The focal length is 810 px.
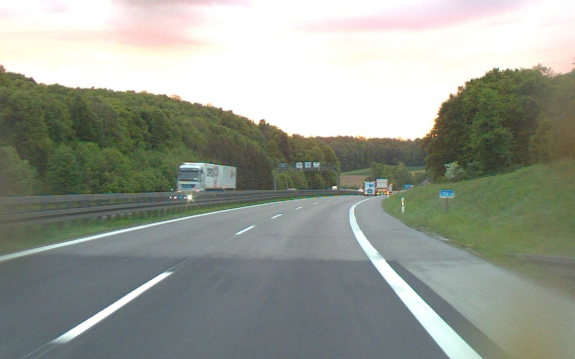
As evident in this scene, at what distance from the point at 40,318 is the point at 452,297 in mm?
5636

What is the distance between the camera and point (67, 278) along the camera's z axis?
45.2 ft

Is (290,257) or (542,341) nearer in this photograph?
(542,341)

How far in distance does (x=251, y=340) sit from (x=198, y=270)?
7.02 metres

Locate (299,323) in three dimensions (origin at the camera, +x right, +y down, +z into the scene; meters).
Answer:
(0.14, 1.57, 9.31)

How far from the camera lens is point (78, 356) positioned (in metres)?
7.67

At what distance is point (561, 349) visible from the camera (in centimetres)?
783

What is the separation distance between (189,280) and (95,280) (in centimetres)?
156

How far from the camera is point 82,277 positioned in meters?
13.9

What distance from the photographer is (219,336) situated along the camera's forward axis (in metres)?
8.63

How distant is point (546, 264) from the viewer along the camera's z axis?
1466 cm

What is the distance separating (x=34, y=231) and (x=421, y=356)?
56.4 feet

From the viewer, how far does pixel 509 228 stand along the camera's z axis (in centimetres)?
2172

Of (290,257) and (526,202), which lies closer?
(290,257)

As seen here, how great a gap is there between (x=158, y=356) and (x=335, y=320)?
8.92 ft

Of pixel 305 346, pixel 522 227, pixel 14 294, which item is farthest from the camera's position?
pixel 522 227

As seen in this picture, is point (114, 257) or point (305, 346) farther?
point (114, 257)

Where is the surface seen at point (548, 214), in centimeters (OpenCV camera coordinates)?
(746, 95, 2294)

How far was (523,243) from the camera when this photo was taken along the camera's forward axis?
1857 cm

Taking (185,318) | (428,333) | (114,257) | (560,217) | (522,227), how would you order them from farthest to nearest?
(560,217), (522,227), (114,257), (185,318), (428,333)

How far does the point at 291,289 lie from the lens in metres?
12.5

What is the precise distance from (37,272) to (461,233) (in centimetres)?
1481

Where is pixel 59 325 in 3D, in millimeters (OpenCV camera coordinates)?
(-2561, 1568, 9250)
